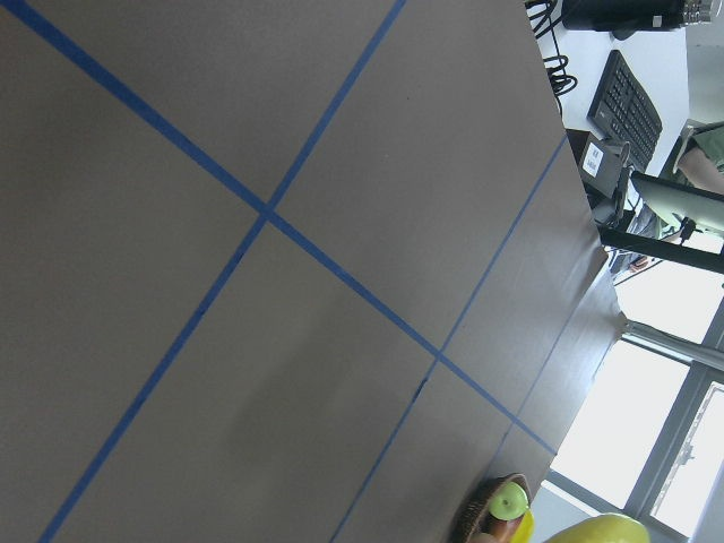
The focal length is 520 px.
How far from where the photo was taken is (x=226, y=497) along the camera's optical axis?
1.751 feet

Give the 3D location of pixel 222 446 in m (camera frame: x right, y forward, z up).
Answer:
(-0.135, 0.507, -0.167)

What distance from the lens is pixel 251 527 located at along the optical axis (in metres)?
0.577

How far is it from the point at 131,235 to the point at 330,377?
28.8cm

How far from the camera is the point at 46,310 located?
354mm

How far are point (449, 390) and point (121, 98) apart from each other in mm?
623

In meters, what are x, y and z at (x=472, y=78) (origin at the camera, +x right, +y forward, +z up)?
(0.127, 0.606, 0.225)

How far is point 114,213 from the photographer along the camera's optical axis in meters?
0.366

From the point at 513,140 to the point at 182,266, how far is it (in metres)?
0.487

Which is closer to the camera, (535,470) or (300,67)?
(300,67)

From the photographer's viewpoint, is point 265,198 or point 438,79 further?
point 438,79

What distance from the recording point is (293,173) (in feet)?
1.528

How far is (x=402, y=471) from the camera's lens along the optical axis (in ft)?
2.562

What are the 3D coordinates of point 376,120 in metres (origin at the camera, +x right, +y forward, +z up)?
(0.014, 0.517, 0.151)

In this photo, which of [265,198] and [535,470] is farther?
[535,470]

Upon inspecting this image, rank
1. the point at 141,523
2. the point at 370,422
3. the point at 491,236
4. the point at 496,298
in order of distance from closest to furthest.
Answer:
1. the point at 141,523
2. the point at 370,422
3. the point at 491,236
4. the point at 496,298

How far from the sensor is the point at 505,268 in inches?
31.95

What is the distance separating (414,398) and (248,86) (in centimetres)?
49.0

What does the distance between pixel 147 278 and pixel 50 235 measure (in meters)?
0.075

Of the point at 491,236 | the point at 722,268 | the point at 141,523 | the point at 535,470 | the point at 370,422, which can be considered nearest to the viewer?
the point at 141,523

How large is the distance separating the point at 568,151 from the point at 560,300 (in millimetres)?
309

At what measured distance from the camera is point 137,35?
0.341 m

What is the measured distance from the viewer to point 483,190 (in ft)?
2.285
